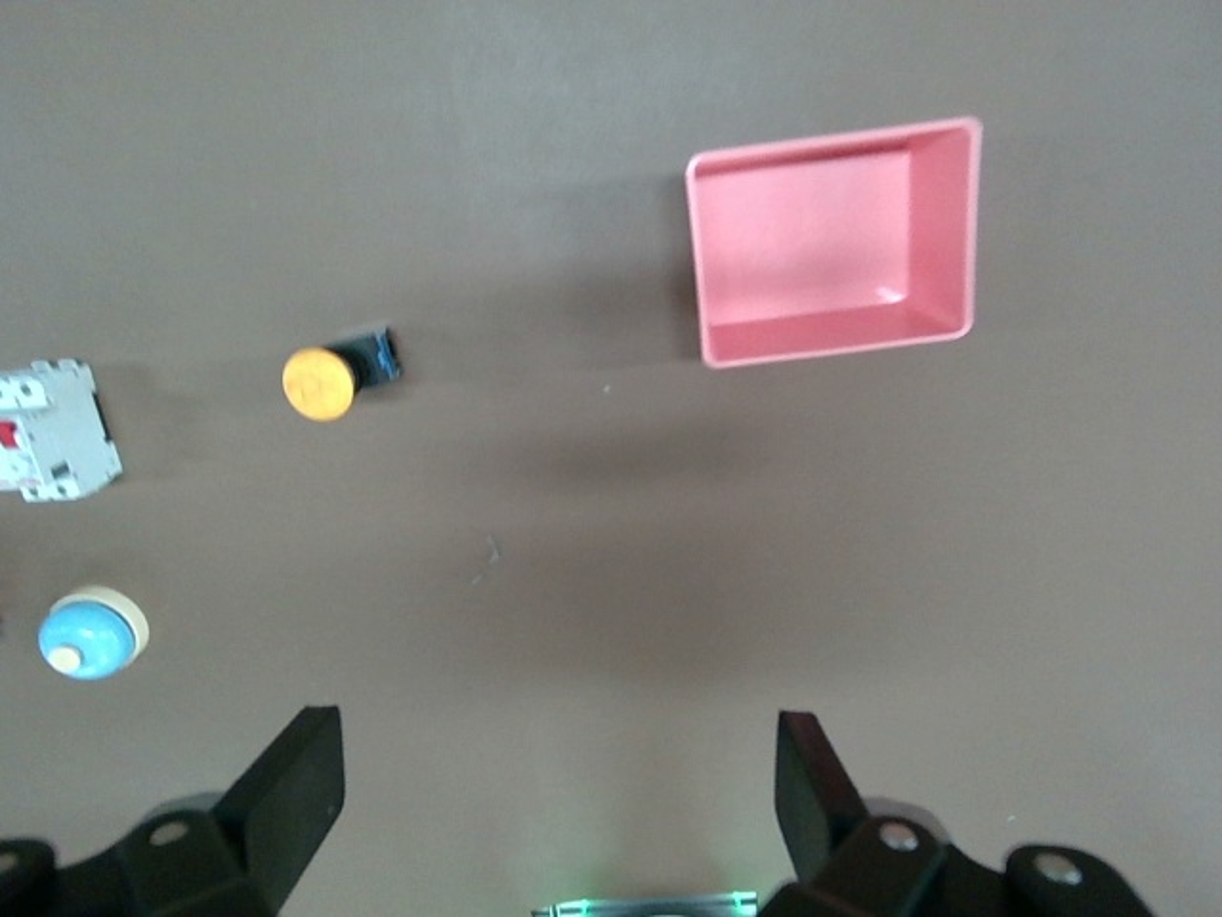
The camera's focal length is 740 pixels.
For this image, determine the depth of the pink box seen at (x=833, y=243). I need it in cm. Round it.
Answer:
About 44 cm from the camera.
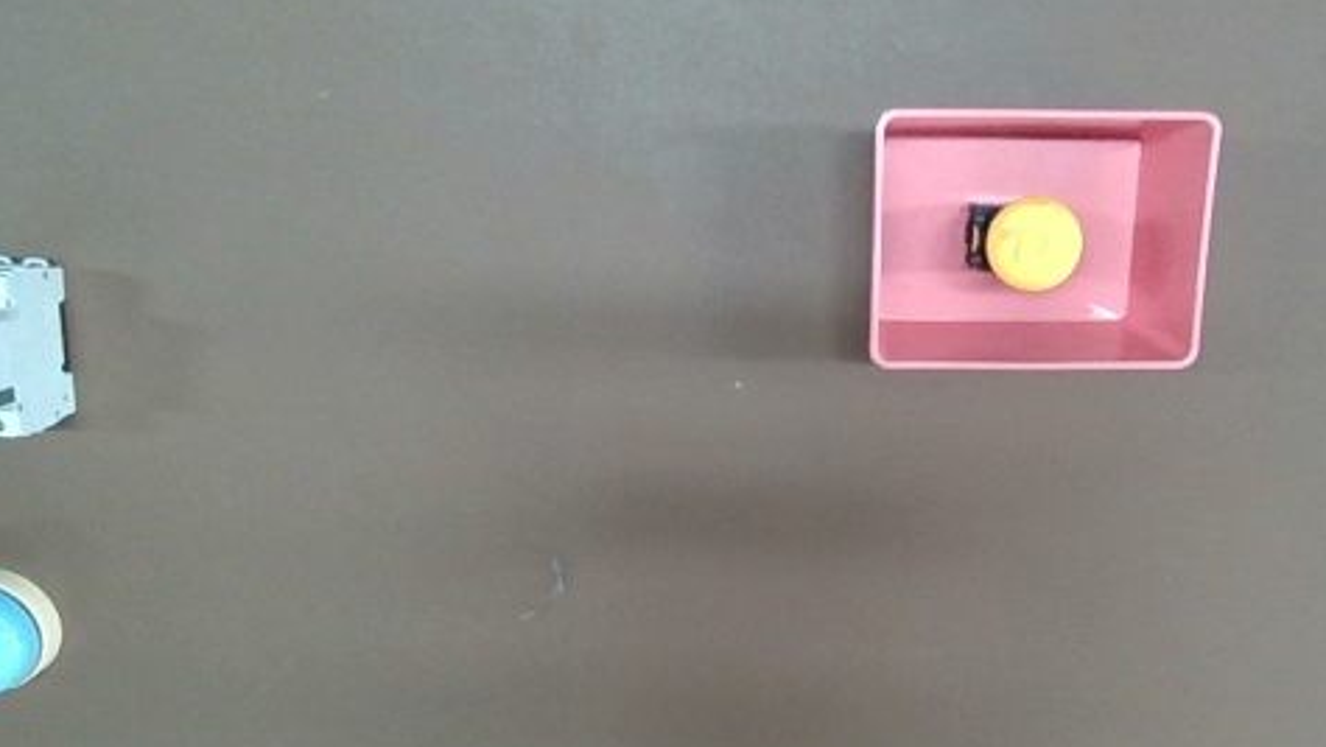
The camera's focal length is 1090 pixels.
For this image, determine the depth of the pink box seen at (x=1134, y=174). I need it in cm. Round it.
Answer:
About 52 cm from the camera.
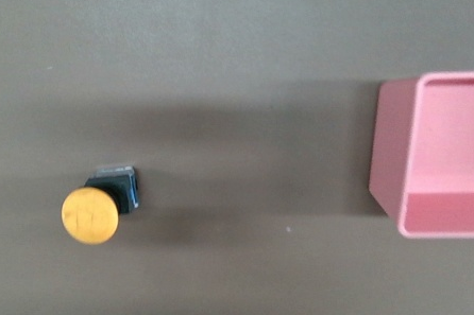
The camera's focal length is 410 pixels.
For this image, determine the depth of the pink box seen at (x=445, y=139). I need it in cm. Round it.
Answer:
About 33 cm from the camera.
